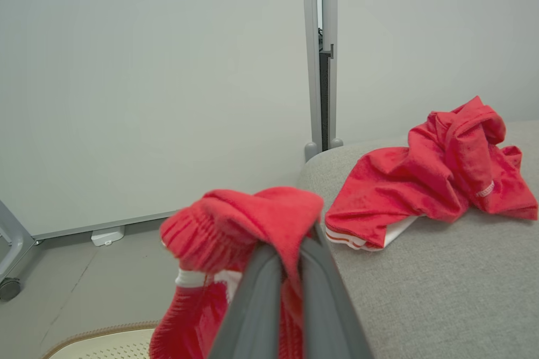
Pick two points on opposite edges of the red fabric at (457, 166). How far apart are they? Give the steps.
True span ≈ 22.8 cm
Endpoints: (342, 188), (521, 155)
Span in the image = √((521 − 342)² + (188 − 155)²) = 182 px
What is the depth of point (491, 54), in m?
0.712
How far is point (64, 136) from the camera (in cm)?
66.0
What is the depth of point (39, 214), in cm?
77.1
